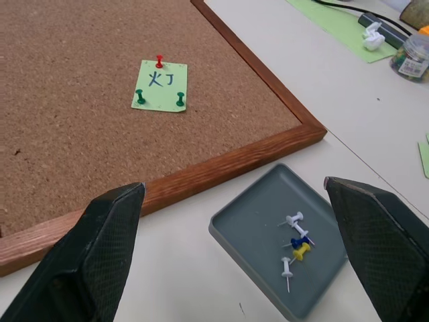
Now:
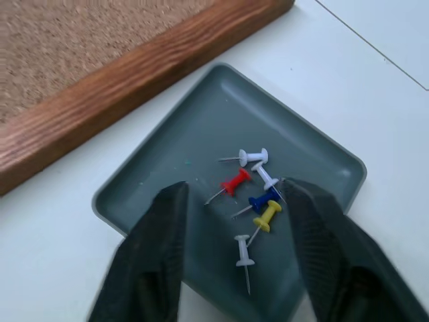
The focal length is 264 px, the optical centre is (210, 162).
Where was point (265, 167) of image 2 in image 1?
[300, 224]
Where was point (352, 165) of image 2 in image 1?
hidden
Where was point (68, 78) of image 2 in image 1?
[202, 157]
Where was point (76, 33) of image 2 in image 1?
[208, 136]
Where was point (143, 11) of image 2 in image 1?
[242, 131]
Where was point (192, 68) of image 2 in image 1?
[263, 163]
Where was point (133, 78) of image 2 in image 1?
[235, 163]
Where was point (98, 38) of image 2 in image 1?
[218, 140]
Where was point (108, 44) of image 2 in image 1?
[223, 144]
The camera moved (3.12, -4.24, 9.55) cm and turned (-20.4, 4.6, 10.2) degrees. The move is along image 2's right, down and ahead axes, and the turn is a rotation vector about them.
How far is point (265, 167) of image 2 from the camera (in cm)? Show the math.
In image 1: (300, 224)
Lens distortion: small
Without the rotation = (300, 224) rotated by (20.4, -4.6, -10.2) degrees = (277, 114)
Disparity in y = 114 − 167 = -53 px
Pixels from centre = 114 − 162 = -48 px
Depth = (focal length × move down − pixels from centre × move ahead) / disparity = (264 × (-4.24) − (-48) × 9.55) / (-53) = (-1119.36 − (-458.4)) / (-53) = -660.96 / (-53) = 12.5 cm
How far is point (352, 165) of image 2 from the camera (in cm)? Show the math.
In image 1: hidden, so can't triangulate
Estimated depth ≈ 13.2 cm
